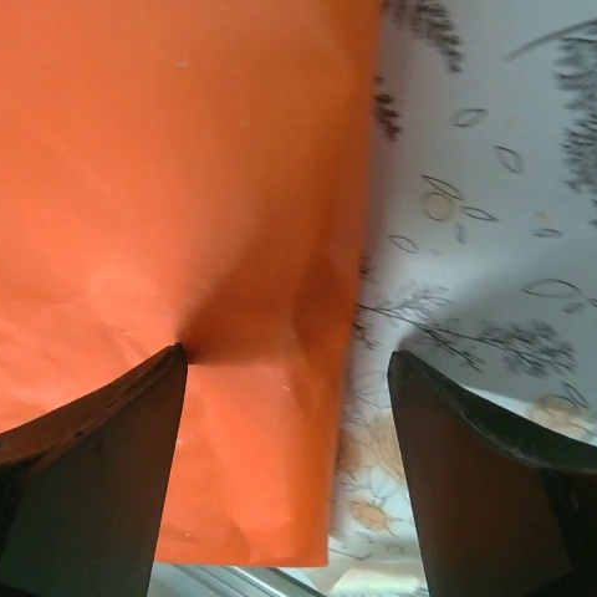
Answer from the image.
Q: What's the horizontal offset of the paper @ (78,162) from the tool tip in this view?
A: 0.057 m to the left
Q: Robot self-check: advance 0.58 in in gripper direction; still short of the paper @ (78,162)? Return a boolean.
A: true
